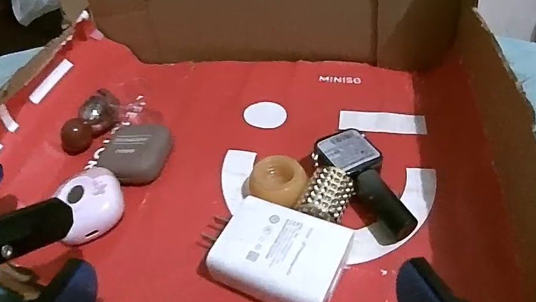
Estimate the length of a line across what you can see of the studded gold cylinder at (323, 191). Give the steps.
Real size ~ 2.3 cm
Edge pixels: (307, 183), (347, 204)
Size in pixels = sqrt((347 - 307)**2 + (204 - 183)**2) = 45 px
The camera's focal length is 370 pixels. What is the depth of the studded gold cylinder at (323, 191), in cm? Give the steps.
Depth = focal length * real size / size in pixels = 370 * 2.3 / 45 = 18.9 cm
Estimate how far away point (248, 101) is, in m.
0.288
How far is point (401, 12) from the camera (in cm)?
25.6
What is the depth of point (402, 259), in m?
0.173
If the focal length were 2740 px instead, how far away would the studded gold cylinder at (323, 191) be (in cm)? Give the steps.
Depth = focal length * real size / size in pixels = 2740 * 2.3 / 45 = 140.0 cm
